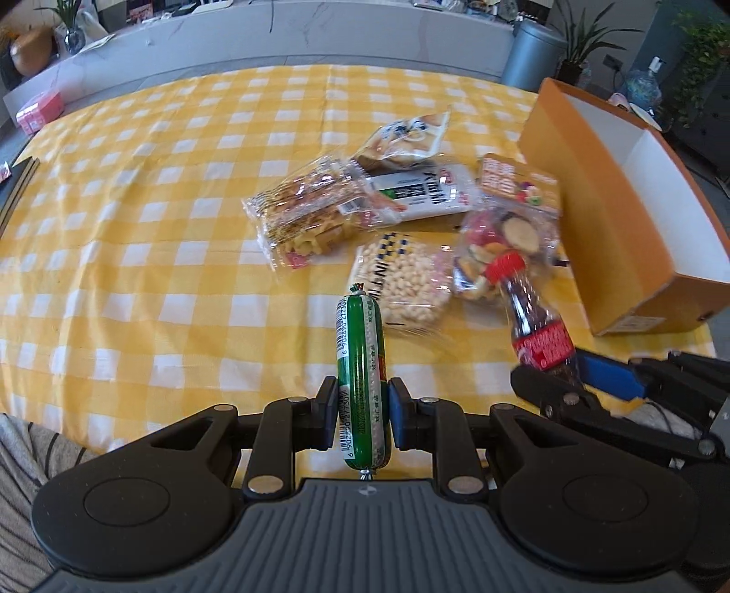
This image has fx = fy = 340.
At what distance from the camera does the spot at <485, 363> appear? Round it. 25cm or so.
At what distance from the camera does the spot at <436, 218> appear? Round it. 31cm or so.
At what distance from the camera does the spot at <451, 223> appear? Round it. 31cm or so.
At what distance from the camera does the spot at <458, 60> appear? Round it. 135cm or so.
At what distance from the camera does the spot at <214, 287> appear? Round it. 26cm or so.
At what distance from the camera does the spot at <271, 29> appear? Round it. 115cm or so.
